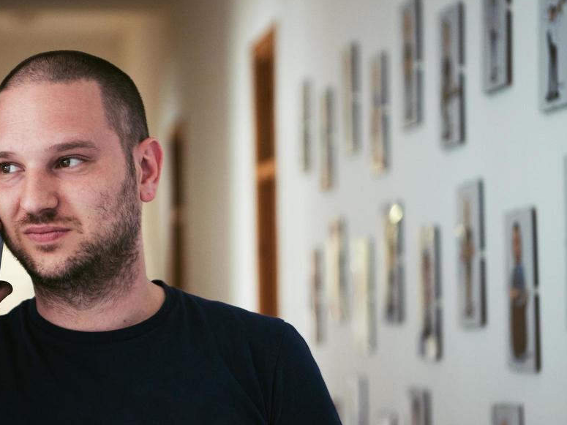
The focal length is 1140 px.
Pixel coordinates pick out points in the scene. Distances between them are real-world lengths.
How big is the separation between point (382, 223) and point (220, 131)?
3580mm

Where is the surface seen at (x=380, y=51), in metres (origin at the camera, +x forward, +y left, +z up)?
(4.03, -0.34, 0.56)

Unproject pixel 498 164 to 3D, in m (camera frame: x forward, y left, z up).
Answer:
(2.98, -0.55, 0.12)

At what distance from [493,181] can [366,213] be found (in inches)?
49.9

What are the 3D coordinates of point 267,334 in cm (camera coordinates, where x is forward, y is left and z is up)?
(167, 2, -18)

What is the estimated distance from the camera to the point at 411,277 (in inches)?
147

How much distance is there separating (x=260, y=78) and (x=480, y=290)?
3.49m

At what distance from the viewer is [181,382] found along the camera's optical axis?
1.60m

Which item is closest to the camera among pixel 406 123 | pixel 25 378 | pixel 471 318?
pixel 25 378

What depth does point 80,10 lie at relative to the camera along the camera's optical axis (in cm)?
930

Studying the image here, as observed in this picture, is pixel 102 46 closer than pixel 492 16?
No

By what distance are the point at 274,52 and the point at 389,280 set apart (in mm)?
2247

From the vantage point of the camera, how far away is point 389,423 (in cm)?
396

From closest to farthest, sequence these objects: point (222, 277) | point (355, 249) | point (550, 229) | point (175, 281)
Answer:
1. point (550, 229)
2. point (355, 249)
3. point (222, 277)
4. point (175, 281)

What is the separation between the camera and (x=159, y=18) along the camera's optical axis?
1009cm

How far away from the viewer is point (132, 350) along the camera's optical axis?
162 cm

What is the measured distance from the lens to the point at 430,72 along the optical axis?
3.52m

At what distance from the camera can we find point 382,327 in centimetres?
409

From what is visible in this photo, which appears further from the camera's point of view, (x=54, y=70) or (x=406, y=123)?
(x=406, y=123)

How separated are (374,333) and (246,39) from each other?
2860 millimetres

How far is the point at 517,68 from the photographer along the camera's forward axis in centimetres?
285

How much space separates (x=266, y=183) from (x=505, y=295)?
3.46 m

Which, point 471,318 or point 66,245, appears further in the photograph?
point 471,318
